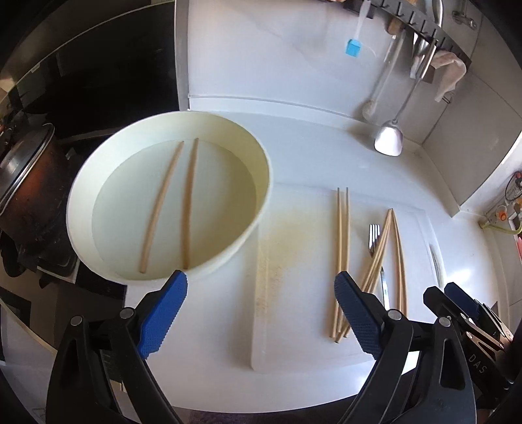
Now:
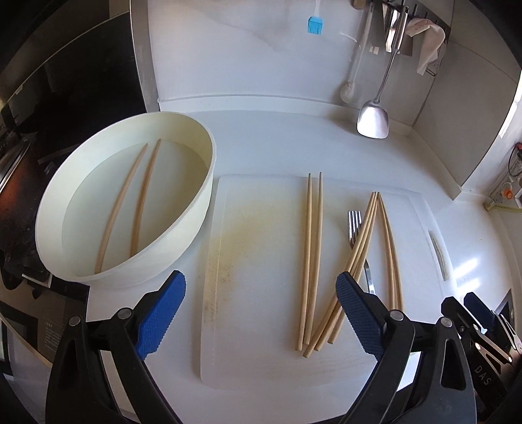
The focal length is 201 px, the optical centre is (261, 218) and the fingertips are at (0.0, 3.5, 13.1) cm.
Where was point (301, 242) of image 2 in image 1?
[333, 249]
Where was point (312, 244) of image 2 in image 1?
[342, 251]
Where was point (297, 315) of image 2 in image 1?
[331, 309]
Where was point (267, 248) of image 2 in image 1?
[307, 253]
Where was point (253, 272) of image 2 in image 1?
[296, 273]
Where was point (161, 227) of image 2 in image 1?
[213, 230]
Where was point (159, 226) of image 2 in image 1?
[210, 229]
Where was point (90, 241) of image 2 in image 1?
[129, 238]
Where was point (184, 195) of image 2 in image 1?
[232, 200]
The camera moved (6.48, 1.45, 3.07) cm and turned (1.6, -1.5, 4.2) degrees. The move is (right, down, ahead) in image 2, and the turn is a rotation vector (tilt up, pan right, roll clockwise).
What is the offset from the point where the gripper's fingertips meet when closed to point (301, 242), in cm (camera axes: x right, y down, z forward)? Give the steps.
Same point in image 1: (333, 249)
Lens distortion: too large to triangulate
Depth by eye ~ 23.2 cm
Right of the camera = (x - centre x) * depth / focal length = (301 - 261) * 23.2 / 201 = 4.6 cm
Down from the camera = (y - centre y) * depth / focal length = (242 - 218) * 23.2 / 201 = 2.8 cm
From the fingertips = (right, down, depth) - fingertips = (4.6, 2.8, 23.2) - (0.0, 3.5, 13.1) = (4.6, -0.7, 10.1) cm
Would closing now pinch that exact spot? no
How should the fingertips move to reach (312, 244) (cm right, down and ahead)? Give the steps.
Same point in image 1: (342, 251)
Lens distortion: too large to triangulate
Depth by eye ~ 23.1 cm
Right of the camera ~ 6.1 cm
Down from the camera ~ 3.1 cm
From the fingertips = (right, down, depth) - fingertips = (6.1, 3.1, 23.1) - (0.0, 3.5, 13.1) = (6.1, -0.4, 10.0) cm
Would closing now pinch that exact spot? no
